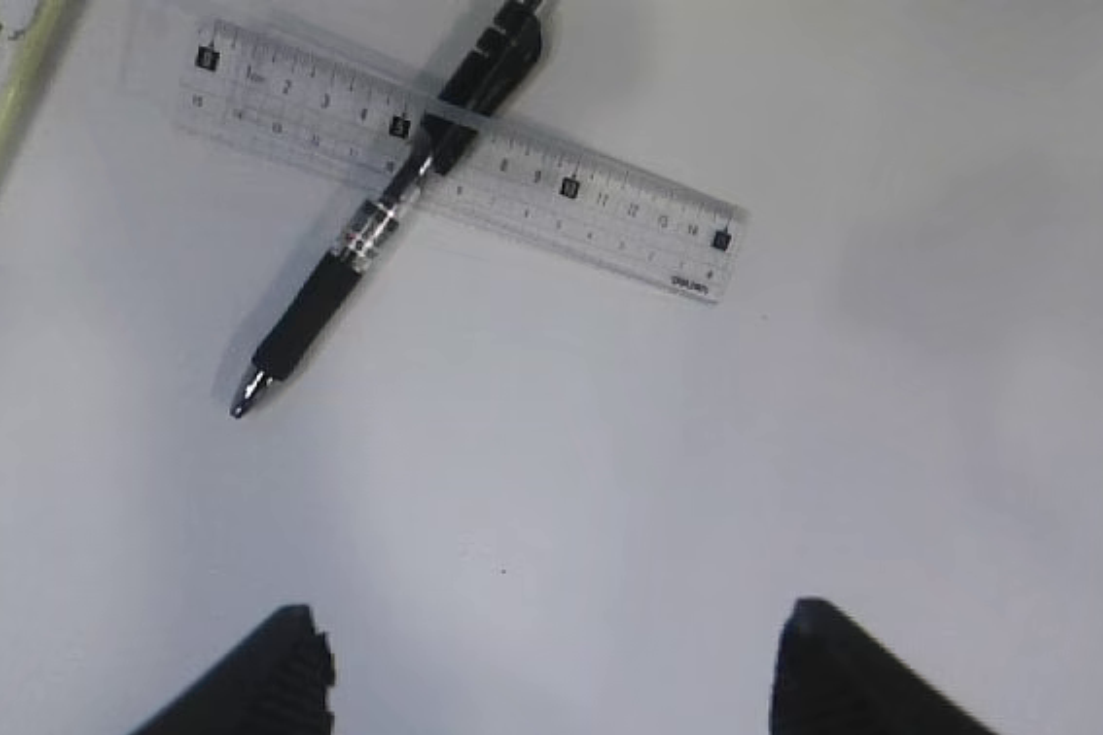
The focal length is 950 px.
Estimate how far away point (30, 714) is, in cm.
28.7
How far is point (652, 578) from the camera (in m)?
0.307
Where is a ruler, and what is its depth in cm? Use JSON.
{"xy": [286, 98], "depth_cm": 24.9}
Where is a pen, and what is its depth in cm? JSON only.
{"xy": [502, 59], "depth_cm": 26.1}
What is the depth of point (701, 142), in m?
0.282
